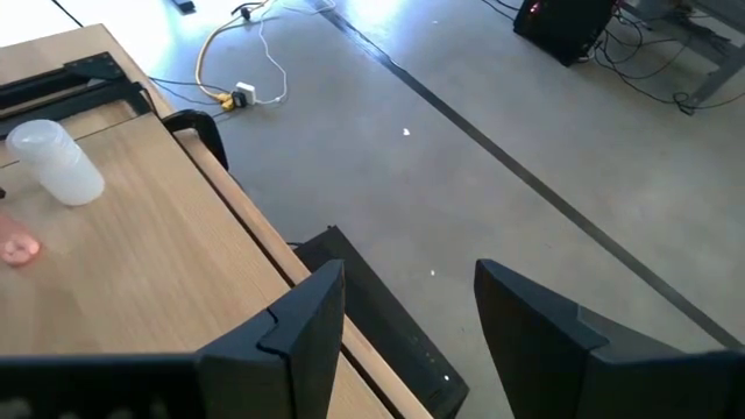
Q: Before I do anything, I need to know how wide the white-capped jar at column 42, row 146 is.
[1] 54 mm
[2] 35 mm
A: [2]
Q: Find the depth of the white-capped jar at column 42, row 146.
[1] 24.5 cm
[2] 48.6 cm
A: [1]
